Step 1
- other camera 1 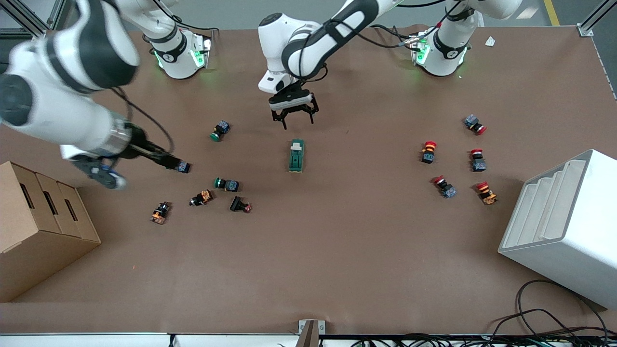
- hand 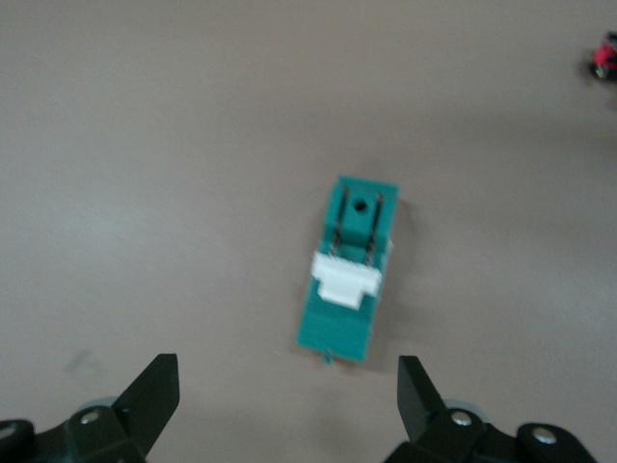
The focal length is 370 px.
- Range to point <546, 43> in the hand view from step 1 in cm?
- roughly 30.4 cm
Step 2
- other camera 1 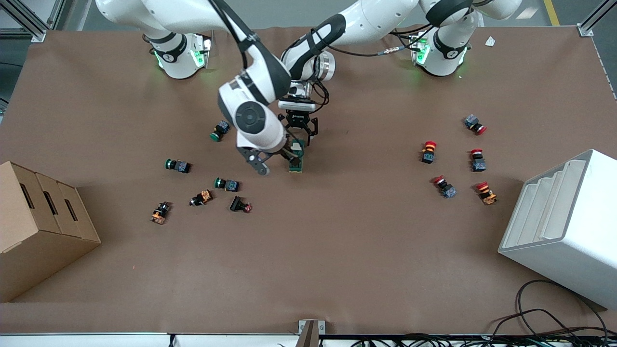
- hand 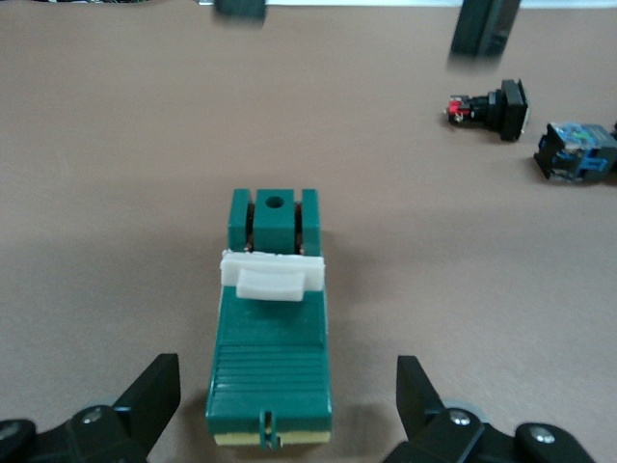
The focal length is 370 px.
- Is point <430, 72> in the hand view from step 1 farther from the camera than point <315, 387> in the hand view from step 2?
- yes
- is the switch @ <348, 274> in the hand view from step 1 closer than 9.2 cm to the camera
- no
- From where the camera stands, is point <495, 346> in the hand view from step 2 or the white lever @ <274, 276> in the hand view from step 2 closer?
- the white lever @ <274, 276> in the hand view from step 2
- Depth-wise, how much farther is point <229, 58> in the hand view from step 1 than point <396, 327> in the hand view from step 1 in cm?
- roughly 8.3 cm
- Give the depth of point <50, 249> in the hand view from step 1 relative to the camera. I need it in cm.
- roughly 29.9 cm
